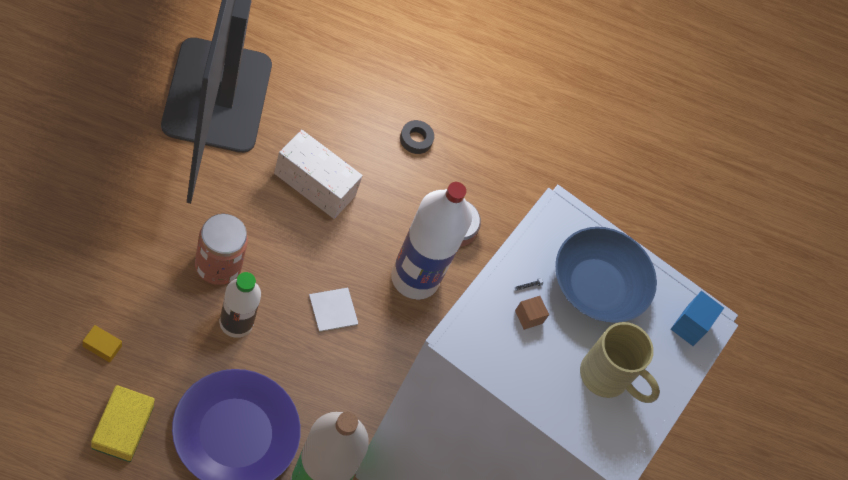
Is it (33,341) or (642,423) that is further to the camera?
(33,341)

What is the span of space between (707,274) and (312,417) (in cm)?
80.1

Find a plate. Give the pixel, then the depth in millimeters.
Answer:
(236, 427), 2197 millimeters

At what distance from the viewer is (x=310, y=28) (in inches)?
102.25

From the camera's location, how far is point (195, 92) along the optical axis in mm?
2465

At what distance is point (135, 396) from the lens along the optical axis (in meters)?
2.151

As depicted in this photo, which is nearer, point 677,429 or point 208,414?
point 208,414

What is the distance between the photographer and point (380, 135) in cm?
251.9

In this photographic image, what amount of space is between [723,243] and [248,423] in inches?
38.13

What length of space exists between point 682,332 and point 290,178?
0.862 meters

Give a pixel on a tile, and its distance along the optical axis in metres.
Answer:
[333,309], 2.329 metres

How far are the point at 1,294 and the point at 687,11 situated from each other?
4.860 ft

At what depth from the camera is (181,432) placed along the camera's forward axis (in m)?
2.160

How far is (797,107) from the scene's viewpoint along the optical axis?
2767 millimetres

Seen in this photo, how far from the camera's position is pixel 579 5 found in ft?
9.079

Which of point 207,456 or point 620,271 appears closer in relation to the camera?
point 620,271

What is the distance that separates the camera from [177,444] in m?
2.144

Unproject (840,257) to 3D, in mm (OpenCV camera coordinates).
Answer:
(798, 34, 2616)

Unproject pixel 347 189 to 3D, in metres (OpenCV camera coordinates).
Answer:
(-0.132, -0.087, 2.363)
